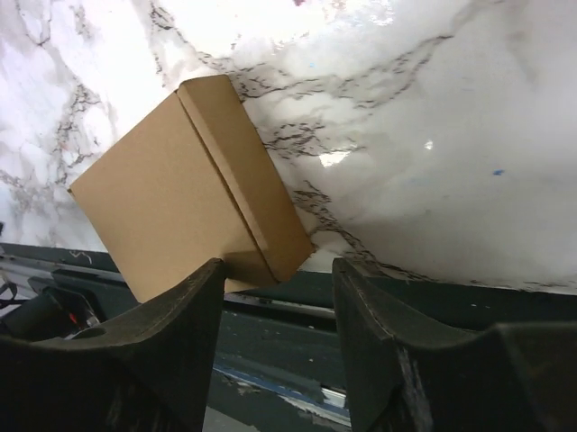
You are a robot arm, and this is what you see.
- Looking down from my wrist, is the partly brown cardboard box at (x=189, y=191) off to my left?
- yes
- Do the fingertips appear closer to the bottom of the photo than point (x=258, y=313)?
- no
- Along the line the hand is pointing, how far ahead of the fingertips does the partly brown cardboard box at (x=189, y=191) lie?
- 20 mm
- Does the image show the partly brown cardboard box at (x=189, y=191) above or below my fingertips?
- above
